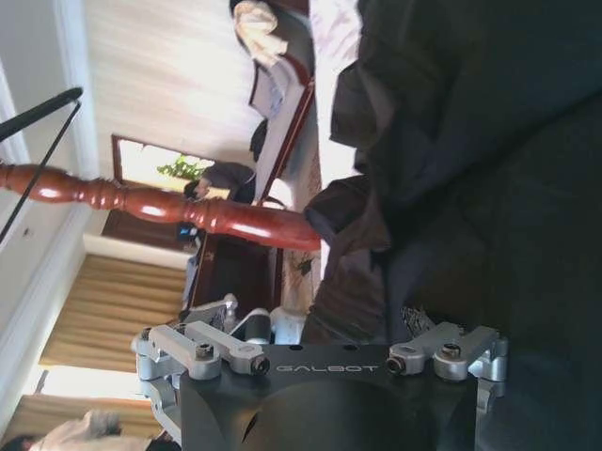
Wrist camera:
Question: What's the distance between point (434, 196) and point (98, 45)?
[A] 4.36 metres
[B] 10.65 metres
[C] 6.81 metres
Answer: A

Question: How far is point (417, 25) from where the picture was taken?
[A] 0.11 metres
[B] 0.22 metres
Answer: B

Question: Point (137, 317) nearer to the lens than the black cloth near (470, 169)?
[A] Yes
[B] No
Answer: B

